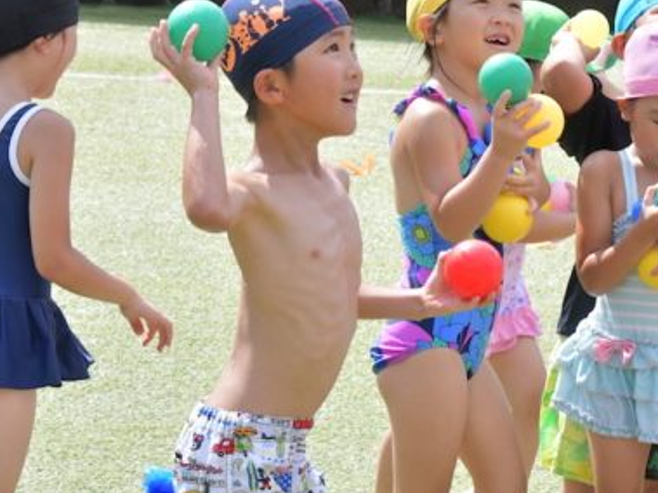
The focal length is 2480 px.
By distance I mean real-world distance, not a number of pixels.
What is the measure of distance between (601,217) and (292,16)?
1224 mm

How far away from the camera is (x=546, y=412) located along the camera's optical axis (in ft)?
23.3

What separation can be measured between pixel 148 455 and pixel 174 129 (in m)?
10.9

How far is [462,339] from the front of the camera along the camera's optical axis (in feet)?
20.8

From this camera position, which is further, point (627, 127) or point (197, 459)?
point (627, 127)

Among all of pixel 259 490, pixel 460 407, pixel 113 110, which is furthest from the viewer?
pixel 113 110

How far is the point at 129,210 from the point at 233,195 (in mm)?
9886

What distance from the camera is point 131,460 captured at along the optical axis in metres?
8.62

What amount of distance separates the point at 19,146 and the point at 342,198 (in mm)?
752

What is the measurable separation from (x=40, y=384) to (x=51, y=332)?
157 millimetres

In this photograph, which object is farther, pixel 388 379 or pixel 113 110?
pixel 113 110

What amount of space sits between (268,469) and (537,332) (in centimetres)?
305

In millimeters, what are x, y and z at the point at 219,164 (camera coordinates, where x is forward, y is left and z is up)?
(5053, 223, 168)

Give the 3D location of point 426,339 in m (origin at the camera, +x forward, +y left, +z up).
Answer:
(6.24, -0.24, -0.23)

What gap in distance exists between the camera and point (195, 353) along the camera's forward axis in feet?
35.5

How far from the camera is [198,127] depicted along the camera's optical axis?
5.04m

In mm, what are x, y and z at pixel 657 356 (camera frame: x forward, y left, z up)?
(6178, -819, -275)

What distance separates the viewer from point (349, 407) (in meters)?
9.84

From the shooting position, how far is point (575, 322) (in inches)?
297

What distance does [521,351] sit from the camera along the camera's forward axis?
8.17m

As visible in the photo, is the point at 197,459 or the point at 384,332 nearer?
the point at 197,459

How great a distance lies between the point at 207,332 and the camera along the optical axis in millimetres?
11353

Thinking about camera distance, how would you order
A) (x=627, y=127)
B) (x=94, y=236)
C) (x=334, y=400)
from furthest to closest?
(x=94, y=236)
(x=334, y=400)
(x=627, y=127)
